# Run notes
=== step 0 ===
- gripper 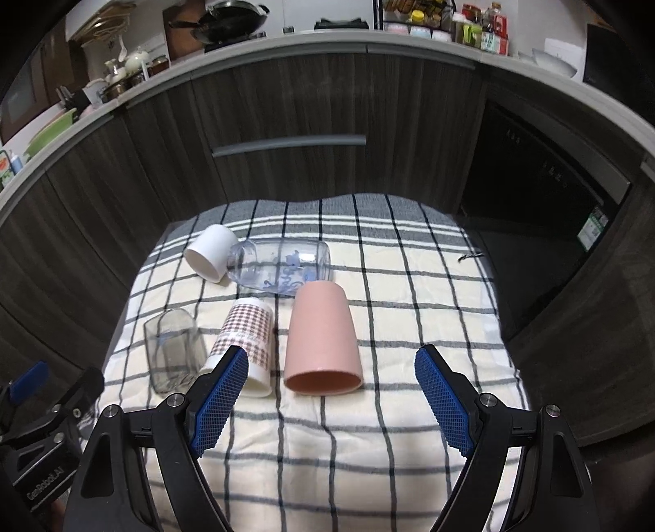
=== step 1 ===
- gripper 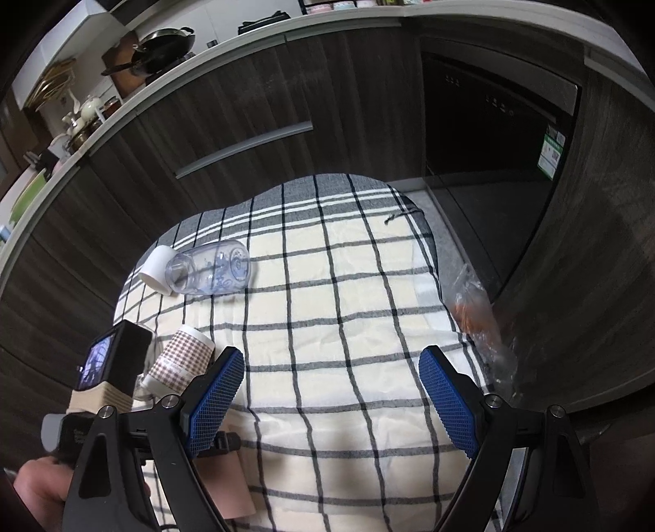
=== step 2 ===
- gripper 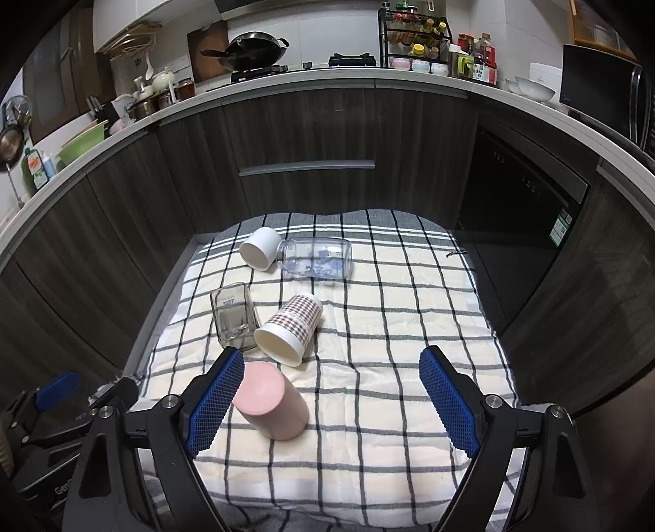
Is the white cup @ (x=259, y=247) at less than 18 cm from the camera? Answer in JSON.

{"estimate": false}

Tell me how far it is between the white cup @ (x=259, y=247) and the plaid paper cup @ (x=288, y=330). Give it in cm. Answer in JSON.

{"estimate_cm": 18.4}

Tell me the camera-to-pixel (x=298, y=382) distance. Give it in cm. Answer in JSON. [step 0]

{"estimate_cm": 23.3}

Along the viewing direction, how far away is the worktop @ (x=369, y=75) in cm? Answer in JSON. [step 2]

{"estimate_cm": 65.3}

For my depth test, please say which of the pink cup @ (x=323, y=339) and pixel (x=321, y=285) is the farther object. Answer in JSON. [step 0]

{"estimate": "pixel (x=321, y=285)"}

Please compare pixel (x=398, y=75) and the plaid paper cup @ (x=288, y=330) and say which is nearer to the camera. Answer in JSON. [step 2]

{"estimate": "plaid paper cup @ (x=288, y=330)"}

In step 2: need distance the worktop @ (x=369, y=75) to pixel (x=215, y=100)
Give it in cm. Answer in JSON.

{"estimate_cm": 59.7}

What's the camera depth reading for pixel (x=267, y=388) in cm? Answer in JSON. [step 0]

{"estimate_cm": 22.2}

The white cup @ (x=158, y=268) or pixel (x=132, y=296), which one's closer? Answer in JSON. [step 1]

{"estimate": "white cup @ (x=158, y=268)"}

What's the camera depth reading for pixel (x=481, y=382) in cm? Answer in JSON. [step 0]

{"estimate_cm": 23.6}

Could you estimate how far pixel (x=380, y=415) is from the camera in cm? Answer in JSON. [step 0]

{"estimate_cm": 22.9}

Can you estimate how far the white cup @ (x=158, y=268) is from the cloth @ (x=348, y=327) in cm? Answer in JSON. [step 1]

{"estimate_cm": 29.9}

